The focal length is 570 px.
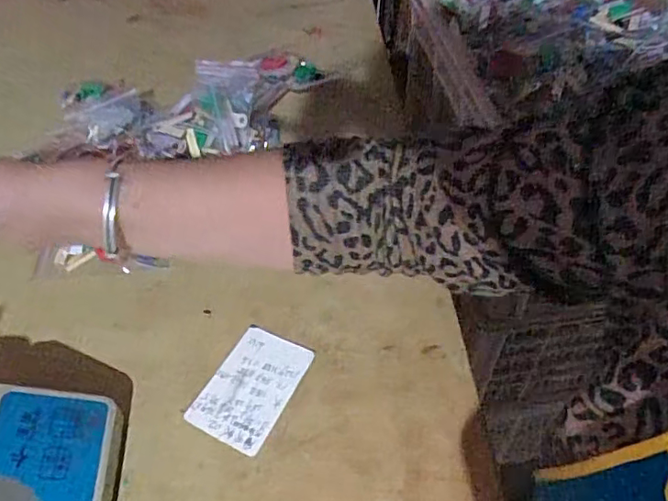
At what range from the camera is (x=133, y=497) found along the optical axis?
36.8 cm

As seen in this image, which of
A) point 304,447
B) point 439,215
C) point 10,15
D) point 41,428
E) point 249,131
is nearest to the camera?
point 439,215

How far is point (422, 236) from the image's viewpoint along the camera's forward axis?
0.333 metres

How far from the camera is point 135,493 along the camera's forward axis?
370 mm

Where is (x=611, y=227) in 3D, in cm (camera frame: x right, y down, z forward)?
(12.5, -1.1, 25.5)

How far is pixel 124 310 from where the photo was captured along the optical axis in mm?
465

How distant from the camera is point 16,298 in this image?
46.9 cm

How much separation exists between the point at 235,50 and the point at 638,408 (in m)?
0.767

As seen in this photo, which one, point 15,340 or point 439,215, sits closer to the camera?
point 439,215

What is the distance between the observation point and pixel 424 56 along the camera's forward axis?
69.8cm

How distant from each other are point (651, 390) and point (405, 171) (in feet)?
0.556

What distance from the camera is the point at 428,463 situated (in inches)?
14.99

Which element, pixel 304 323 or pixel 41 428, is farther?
pixel 304 323

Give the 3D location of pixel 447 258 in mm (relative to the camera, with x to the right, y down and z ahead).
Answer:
(67, 5, 333)

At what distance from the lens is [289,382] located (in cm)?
41.8

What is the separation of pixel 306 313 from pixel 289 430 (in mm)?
99

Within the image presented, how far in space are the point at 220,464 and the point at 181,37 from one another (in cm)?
64.8

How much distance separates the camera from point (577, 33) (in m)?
0.636

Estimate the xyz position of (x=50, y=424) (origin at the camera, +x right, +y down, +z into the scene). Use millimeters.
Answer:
(-178, 109, 355)

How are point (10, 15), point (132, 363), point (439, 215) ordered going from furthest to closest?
1. point (10, 15)
2. point (132, 363)
3. point (439, 215)

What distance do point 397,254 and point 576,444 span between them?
0.150 meters

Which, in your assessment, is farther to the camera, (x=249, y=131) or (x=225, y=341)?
(x=249, y=131)
